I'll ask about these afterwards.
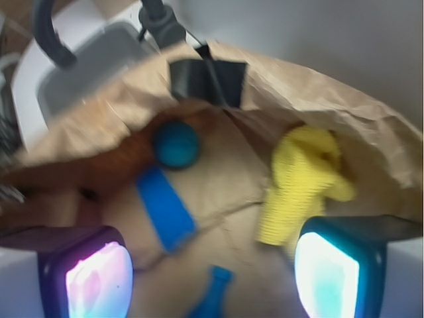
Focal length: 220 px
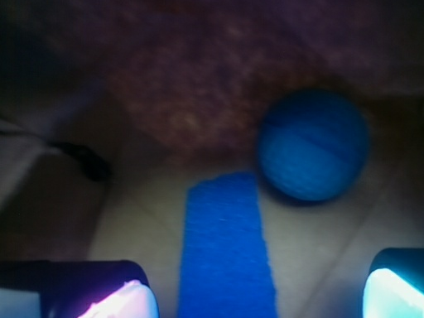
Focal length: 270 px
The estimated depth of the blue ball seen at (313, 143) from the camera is 8.8 centimeters.
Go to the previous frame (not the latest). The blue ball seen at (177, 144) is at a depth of 17.6 centimeters.
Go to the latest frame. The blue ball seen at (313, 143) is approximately 3.8 centimeters in width.
